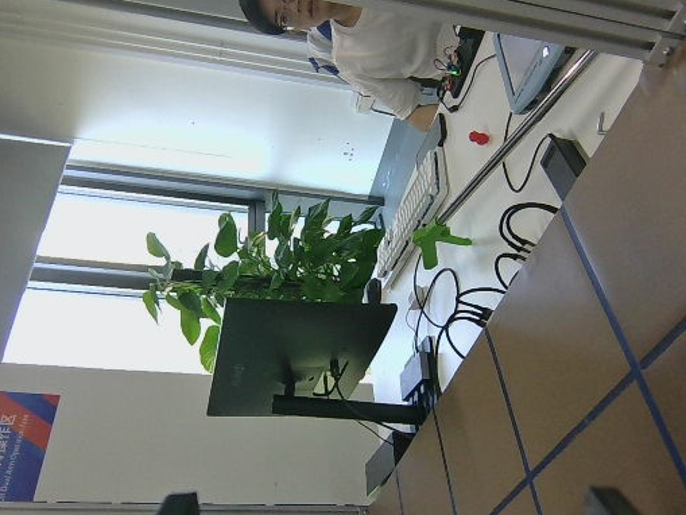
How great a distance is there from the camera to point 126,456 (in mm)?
2524

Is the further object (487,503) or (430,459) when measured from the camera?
(430,459)

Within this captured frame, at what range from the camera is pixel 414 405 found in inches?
52.71

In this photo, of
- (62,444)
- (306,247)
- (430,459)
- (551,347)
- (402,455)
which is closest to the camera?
(551,347)

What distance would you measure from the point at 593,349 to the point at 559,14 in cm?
34.5

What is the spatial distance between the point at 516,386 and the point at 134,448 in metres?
2.128

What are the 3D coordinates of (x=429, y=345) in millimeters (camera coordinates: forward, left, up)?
(1329, -183, -188)

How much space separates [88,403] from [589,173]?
247.2cm

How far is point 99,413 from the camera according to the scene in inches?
103.44

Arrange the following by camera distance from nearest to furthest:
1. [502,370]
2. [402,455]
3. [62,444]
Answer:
1. [502,370]
2. [402,455]
3. [62,444]

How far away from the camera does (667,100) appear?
0.603 m

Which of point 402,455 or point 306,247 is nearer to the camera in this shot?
point 402,455

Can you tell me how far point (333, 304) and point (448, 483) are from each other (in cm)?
35.9

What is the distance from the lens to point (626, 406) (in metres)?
0.616

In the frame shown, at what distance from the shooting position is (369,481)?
57.19 inches

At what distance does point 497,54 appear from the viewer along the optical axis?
1.100 m

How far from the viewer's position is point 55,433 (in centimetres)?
253.4

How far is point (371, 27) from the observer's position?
1552mm

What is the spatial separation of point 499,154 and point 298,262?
7.682ft

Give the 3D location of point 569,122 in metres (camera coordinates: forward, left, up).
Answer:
(0.899, -0.322, 0.192)

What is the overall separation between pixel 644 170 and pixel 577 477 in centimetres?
33.6

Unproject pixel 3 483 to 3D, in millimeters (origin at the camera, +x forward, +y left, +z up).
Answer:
(2363, 1301, -865)

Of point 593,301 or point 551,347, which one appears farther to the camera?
point 551,347
